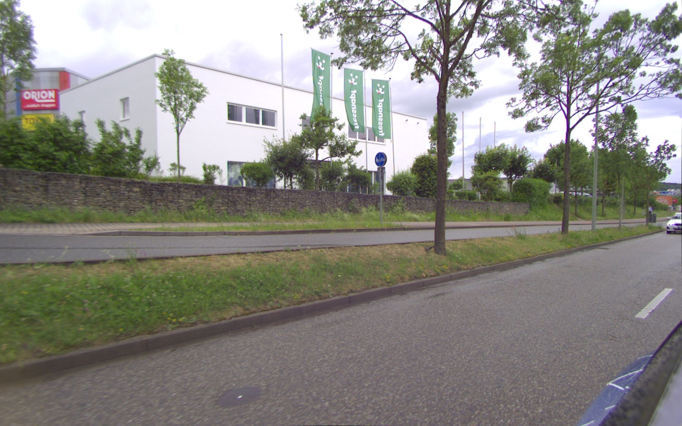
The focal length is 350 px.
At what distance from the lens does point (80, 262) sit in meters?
4.80

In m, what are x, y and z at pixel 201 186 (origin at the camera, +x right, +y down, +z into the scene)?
(-5.48, -0.87, 14.34)

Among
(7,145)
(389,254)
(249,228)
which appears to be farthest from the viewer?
(7,145)

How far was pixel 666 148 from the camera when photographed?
2676 cm

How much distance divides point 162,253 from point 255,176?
444 inches

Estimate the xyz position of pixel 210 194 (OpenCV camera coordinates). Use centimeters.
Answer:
(-518, -58, 1455)

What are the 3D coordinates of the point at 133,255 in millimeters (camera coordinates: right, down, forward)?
(-2955, 651, 5141)

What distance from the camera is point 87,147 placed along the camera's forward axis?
12659 mm

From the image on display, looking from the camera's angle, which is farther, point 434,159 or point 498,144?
point 498,144

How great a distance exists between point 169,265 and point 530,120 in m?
16.9

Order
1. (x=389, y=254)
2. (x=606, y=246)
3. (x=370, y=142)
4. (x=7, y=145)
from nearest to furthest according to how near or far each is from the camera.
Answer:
1. (x=389, y=254)
2. (x=7, y=145)
3. (x=606, y=246)
4. (x=370, y=142)

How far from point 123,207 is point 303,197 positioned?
768 centimetres

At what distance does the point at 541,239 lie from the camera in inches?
522

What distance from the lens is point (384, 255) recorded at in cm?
769

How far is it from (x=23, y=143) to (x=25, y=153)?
0.62 m

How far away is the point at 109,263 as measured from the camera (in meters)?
4.98

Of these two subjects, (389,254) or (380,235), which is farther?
(380,235)

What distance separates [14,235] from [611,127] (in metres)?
28.9

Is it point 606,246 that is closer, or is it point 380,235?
point 380,235

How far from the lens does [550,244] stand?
12558mm

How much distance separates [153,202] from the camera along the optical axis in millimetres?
13245

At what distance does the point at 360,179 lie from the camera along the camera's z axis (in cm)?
2155

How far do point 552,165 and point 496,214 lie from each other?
18524 mm
